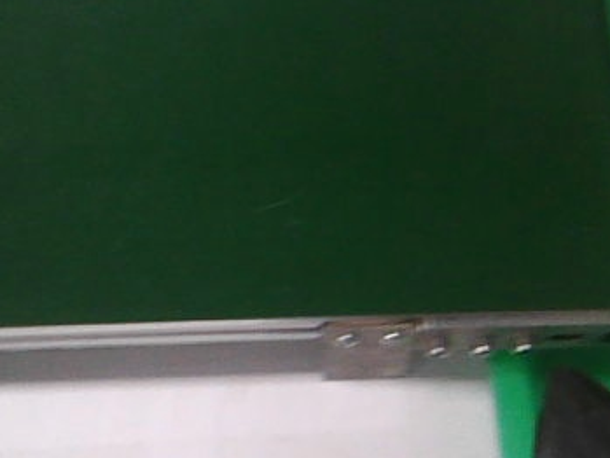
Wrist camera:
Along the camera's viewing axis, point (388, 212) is 12.0 inches out.
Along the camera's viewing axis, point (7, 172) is 12.3 inches out.
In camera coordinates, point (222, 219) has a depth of 12.0 inches.
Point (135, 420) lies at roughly 13.6 inches from the camera.
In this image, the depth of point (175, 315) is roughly 11.5 inches.
